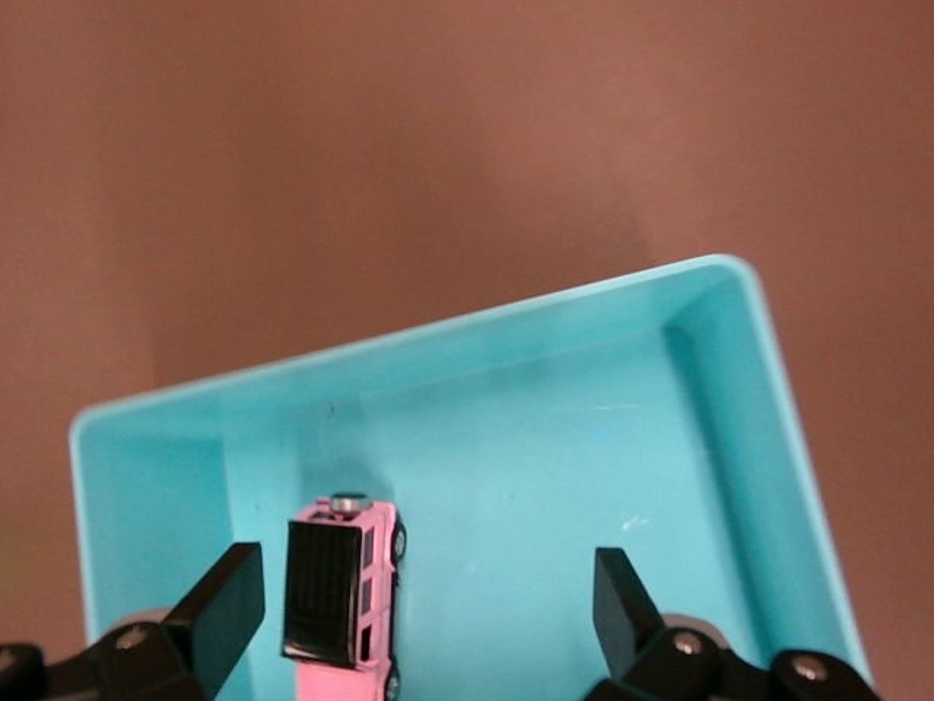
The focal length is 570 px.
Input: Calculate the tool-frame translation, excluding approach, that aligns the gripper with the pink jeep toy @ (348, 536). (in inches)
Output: 1.9 inches left, then 1.8 inches down.
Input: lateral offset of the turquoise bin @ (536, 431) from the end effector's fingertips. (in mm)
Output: 49 millimeters right.
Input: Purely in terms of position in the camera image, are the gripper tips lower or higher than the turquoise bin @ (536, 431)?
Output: Lower.
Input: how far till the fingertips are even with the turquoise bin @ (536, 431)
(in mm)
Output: 156 millimeters.
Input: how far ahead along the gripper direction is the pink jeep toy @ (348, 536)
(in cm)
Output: 11.2 centimeters.
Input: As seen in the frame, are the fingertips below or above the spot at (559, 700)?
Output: Above.
